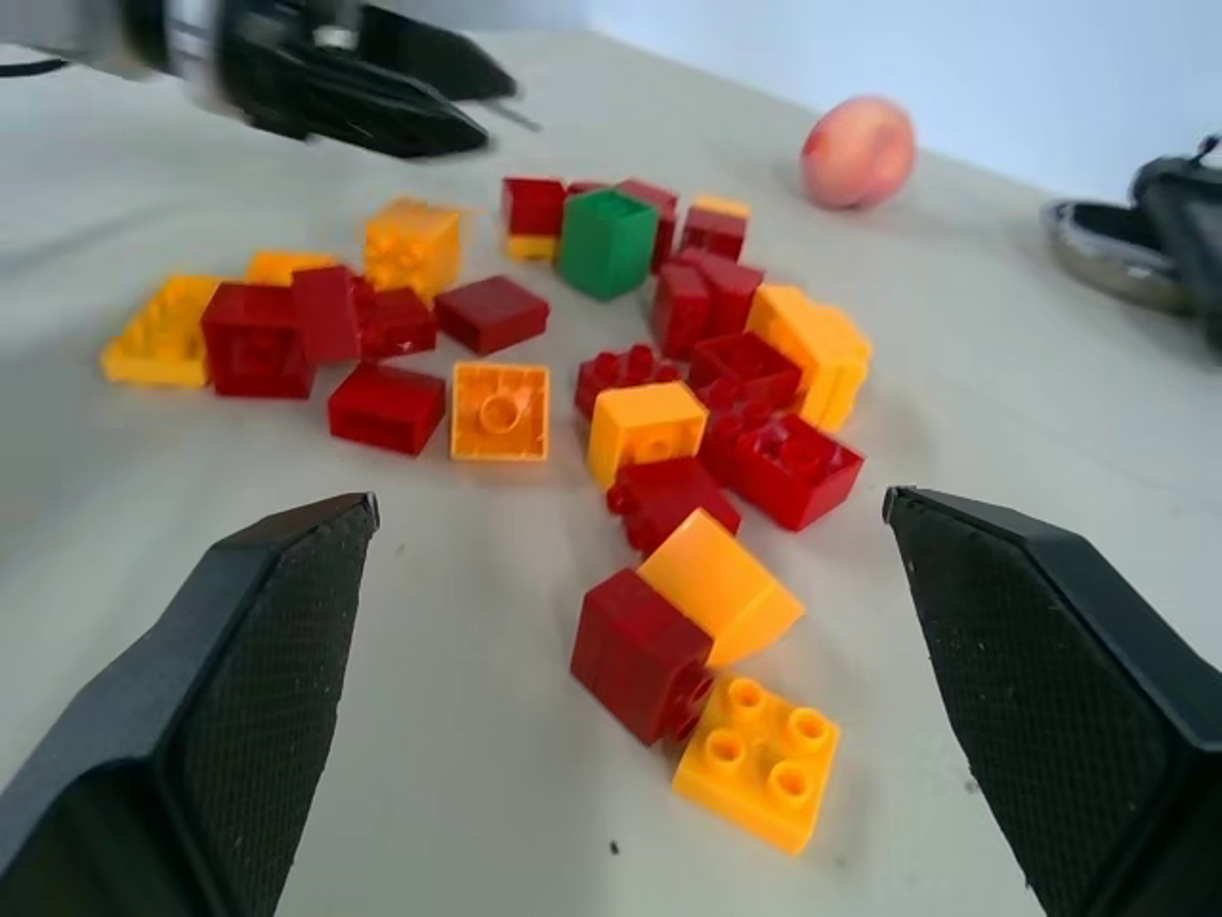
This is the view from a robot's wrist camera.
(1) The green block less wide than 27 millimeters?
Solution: nope
